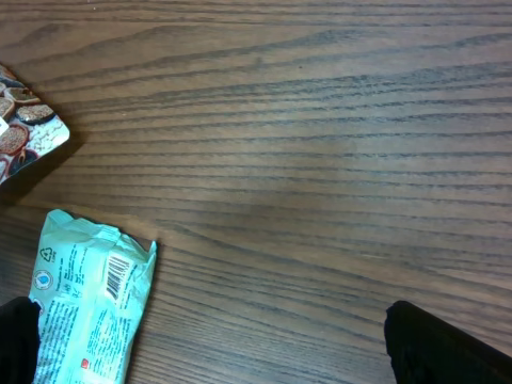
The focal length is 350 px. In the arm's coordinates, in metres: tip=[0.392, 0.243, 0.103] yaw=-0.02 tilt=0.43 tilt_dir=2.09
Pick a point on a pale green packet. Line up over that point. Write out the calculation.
Pale green packet: at (92, 276)
Going straight down, the gripper lands at: (265, 239)
Error right in the image: about -0.102 m
Error up in the image: about -0.025 m
Image right, in the arm's axes = (cos(yaw), sin(yaw)) = (cos(-0.02), sin(-0.02)) = (1.000, -0.020)
Image up, in the arm's axes = (-sin(yaw), cos(yaw)) = (0.020, 1.000)
Move = error right * image right + error up * image up = -0.102 * (1.000, -0.020) + (-0.025) * (0.020, 1.000) = (-0.102, -0.023) m
New position = tip + move = (0.392, 0.243) + (-0.102, -0.023) = (0.290, 0.220) m
Distance to move = sqrt((-0.102)^2 + (-0.023)^2) = 0.105 m
Lined up to begin with (within 0.02 m)? 0.105 >= 0.02, so no
